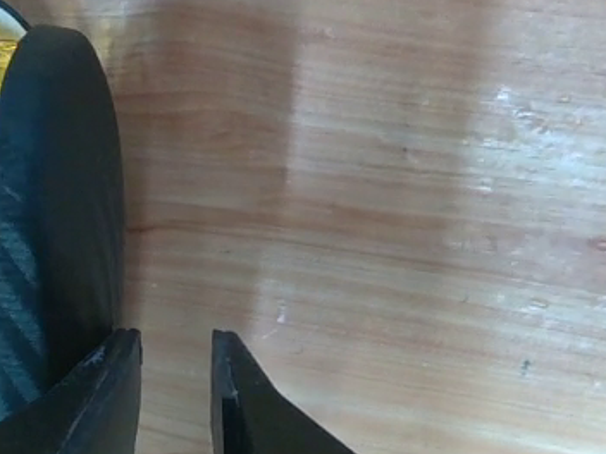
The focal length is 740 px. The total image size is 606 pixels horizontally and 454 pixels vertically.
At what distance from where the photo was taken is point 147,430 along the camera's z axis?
0.198m

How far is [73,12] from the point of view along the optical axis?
162 mm

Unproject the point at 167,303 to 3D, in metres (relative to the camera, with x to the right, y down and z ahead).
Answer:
(-0.034, 0.019, 0.183)

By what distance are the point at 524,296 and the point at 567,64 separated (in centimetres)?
4.9

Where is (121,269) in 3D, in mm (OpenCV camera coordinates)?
(-40, 9, 159)

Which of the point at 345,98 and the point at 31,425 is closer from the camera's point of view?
the point at 31,425

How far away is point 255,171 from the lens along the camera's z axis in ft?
0.550

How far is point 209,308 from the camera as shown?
182 mm

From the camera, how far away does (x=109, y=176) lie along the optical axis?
0.148 metres

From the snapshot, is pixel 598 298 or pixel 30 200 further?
pixel 598 298

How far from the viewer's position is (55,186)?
0.401 feet

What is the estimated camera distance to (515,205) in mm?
161

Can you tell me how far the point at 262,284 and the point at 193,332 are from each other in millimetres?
23

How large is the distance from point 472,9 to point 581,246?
2.12 inches

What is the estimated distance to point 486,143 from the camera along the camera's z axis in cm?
15.8

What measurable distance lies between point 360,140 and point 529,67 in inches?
1.39

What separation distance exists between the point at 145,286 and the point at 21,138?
0.072 metres

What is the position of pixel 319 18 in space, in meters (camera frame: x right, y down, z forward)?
(0.003, -0.043, 0.154)

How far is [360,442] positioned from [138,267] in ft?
0.233

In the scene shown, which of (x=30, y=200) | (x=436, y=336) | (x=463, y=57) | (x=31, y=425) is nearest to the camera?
(x=31, y=425)

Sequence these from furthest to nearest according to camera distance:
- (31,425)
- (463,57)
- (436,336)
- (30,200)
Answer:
(436,336) → (463,57) → (30,200) → (31,425)

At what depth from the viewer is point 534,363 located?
17.3cm

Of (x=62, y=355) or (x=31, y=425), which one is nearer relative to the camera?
(x=31, y=425)
